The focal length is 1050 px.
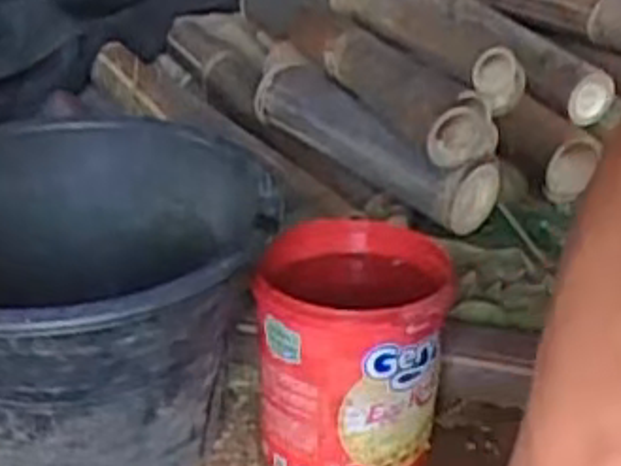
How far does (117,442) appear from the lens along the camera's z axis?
0.699 m

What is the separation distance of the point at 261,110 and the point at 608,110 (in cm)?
36.6

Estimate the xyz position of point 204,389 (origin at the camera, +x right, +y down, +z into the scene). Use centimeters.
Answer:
(-7.3, 10.9, 73.5)

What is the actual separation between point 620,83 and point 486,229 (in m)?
0.226

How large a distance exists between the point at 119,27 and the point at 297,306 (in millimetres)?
889

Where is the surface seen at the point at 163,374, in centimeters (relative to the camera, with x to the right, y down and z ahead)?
(-9.5, 9.2, 68.5)

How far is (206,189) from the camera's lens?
2.689 feet

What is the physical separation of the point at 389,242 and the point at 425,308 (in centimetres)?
10.7

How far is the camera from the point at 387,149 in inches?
39.54

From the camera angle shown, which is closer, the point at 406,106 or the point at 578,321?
the point at 578,321

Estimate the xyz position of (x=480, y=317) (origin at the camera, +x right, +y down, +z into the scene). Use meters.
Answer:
(0.147, 0.073, 0.905)

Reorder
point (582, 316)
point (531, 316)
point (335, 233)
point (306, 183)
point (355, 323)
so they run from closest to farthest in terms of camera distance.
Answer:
point (582, 316) → point (355, 323) → point (335, 233) → point (531, 316) → point (306, 183)

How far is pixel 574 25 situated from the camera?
117.8 cm

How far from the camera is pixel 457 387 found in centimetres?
84.2

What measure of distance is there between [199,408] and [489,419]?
0.822ft

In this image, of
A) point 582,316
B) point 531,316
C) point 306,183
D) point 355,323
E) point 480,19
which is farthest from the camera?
point 480,19

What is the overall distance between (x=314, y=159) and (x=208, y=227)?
0.938ft

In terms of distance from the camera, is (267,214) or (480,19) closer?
(267,214)

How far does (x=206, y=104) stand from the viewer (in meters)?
1.252

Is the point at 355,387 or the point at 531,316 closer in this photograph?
the point at 355,387

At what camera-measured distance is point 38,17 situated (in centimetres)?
123.5

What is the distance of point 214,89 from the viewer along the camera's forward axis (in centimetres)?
129.5

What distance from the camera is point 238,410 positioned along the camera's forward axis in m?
0.838
